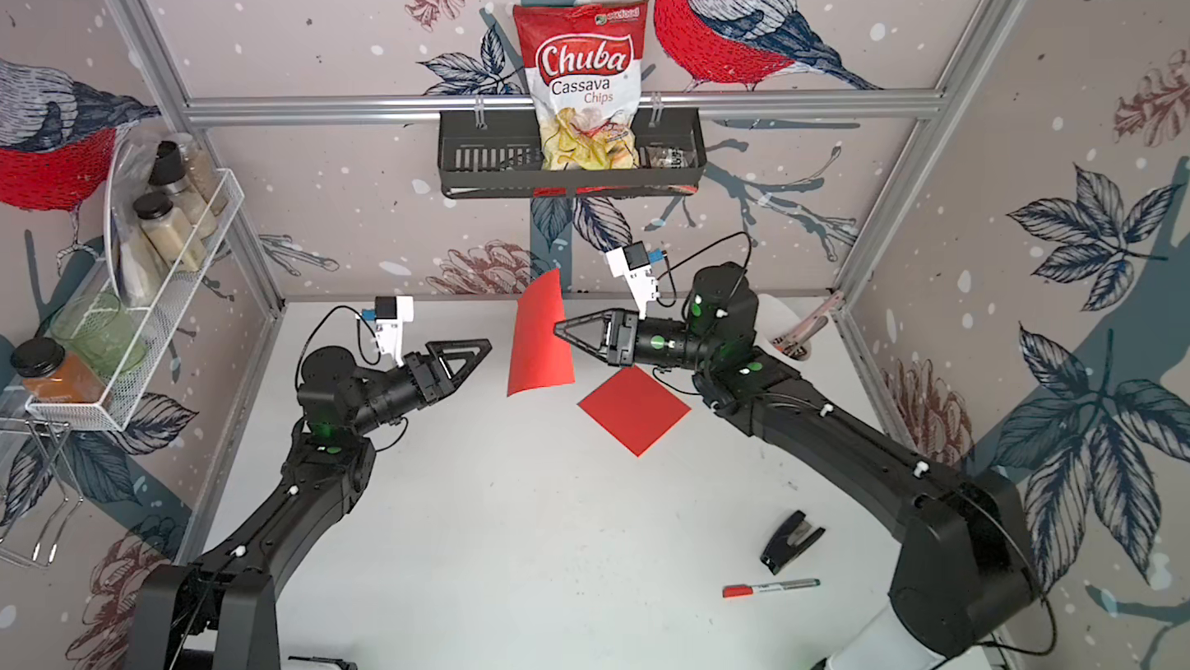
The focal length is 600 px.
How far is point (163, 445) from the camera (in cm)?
93.0
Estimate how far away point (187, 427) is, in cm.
99.2
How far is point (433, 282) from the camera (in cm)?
126.2
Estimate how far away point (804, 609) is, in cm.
85.6
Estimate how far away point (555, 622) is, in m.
0.842
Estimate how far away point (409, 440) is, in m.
0.731
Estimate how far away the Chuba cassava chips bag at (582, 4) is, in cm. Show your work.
Real span ~ 17.9 cm
Endpoints: (516, 5), (648, 2)
Span in the image = sqrt((648 - 516)**2 + (5 - 2)**2) = 132 px
Distance = focal length * real span / span in the image = 600 * 17.9 / 132 = 81.4 cm
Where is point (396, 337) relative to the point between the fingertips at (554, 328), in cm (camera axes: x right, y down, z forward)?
-19.2, 1.0, -1.0
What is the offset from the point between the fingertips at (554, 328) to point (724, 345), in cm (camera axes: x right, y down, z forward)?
17.7, 2.0, -10.0
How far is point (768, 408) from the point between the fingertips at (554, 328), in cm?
26.4
